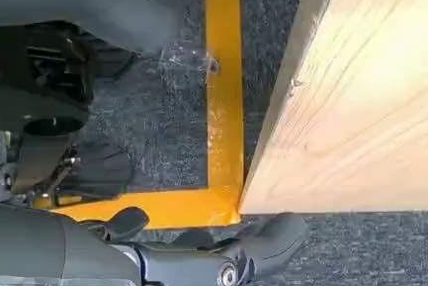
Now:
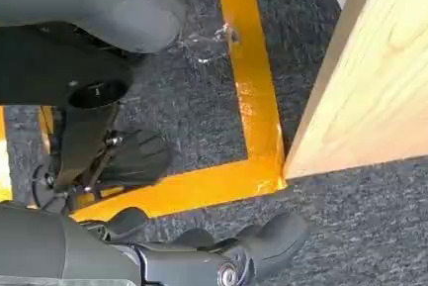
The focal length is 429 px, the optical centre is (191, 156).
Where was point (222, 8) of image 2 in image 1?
[207, 37]
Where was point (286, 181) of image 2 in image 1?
[240, 216]
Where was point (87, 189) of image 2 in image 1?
[45, 195]
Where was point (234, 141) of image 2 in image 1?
[197, 168]
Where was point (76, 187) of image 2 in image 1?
[35, 191]
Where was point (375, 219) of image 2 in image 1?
[318, 265]
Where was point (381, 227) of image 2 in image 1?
[323, 274]
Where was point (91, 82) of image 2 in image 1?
[45, 118]
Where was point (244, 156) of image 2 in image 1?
[204, 185]
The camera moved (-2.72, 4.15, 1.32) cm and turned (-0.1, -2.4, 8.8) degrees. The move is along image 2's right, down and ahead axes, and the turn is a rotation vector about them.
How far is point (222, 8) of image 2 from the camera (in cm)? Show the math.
Same point in image 1: (207, 37)
Lens distortion: small
Without the rotation = (207, 37) rotated by (0.1, 2.4, -8.8) degrees = (206, 34)
Shift in y = 34 - 8 = 26 px
Pixels from centre = 34 - 156 = -122 px
Depth = (focal length × move down - pixels from centre × move ahead) / shift = (429 × 4.15 - (-122) × 1.32) / 26 = (1780.35 - (-161.04)) / 26 = 1941.39 / 26 = 74.7 cm
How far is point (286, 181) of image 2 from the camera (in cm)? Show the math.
Same point in image 1: (240, 216)
Lens distortion: small
Without the rotation = (240, 216) rotated by (0.1, 2.4, -8.8) degrees = (267, 206)
Shift in y = 206 - 181 = 25 px
Pixels from centre = 206 - 156 = 50 px
Depth = (focal length × move down - pixels from centre × move ahead) / shift = (429 × 4.15 - 50 × 1.32) / 25 = (1780.35 - 66) / 25 = 1714.35 / 25 = 68.6 cm
